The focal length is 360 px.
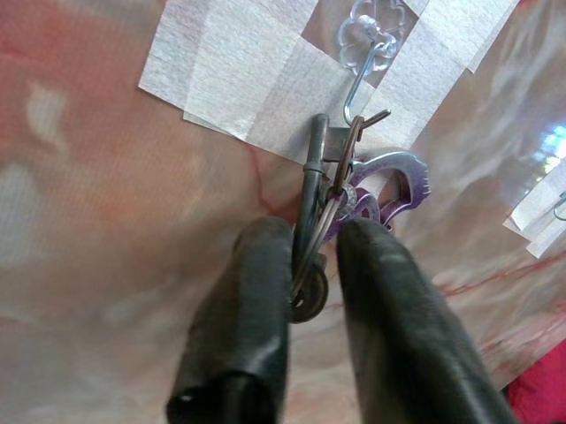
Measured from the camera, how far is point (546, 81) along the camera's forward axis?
159 millimetres

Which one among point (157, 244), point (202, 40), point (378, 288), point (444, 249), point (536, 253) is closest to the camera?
point (378, 288)

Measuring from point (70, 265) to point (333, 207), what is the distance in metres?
0.09

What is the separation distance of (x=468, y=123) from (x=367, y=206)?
59 mm

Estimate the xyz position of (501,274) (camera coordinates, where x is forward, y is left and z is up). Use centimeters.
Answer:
(26.1, -16.7, -5.1)

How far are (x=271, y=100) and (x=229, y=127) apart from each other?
0.050 ft

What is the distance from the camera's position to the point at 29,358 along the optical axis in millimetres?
123

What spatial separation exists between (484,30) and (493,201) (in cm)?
10.5

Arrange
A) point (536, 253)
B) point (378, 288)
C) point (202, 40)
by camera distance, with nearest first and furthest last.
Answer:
point (378, 288) < point (202, 40) < point (536, 253)

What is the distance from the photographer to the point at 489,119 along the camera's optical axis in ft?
0.51

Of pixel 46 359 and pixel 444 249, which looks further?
pixel 444 249

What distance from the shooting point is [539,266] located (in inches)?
11.15

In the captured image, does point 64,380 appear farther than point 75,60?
Yes

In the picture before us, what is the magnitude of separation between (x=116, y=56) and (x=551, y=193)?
25.5 centimetres

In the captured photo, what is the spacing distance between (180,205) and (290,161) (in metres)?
0.04

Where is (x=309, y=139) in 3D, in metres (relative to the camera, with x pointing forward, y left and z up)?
(0.121, -0.011, 0.023)

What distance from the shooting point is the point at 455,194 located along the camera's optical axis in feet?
0.58

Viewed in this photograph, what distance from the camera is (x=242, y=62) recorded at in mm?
98

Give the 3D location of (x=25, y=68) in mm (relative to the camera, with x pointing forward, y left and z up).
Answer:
(79, 56, 31)

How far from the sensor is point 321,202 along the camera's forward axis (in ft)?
0.40

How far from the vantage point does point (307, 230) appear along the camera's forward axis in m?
0.12

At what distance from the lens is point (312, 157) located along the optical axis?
122 mm

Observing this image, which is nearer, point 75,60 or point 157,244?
point 75,60
